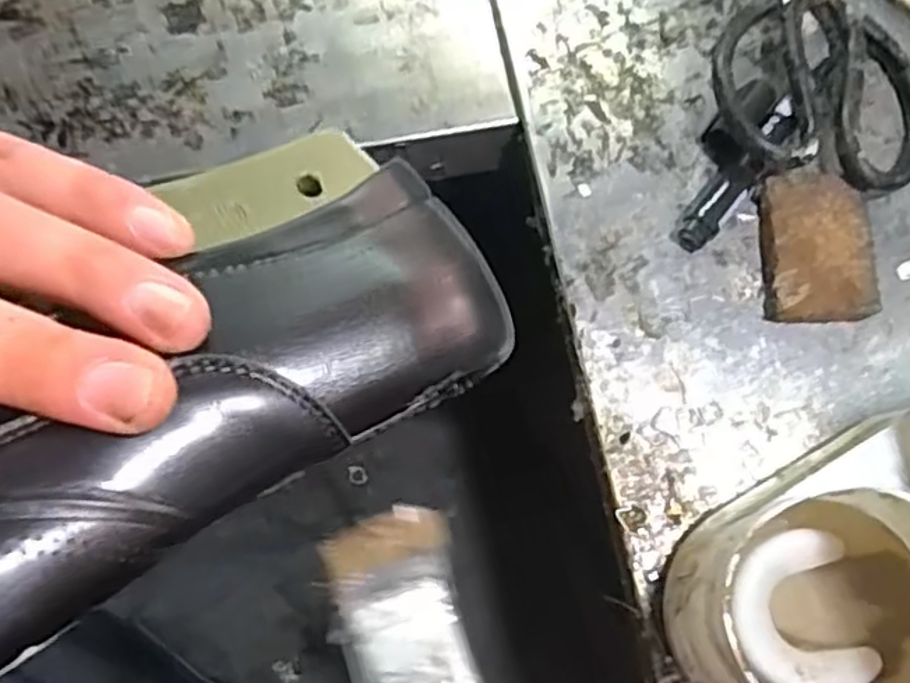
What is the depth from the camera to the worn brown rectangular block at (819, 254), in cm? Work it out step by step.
Edges: (812, 163), (812, 325)
Actual size across the line of sight ~ 7.5 cm
Apparent size = 325 - 163 = 162 px
Focal length ~ 810 px
Depth = focal length * actual size / apparent size = 810 * 7.5 / 162 = 37.5 cm
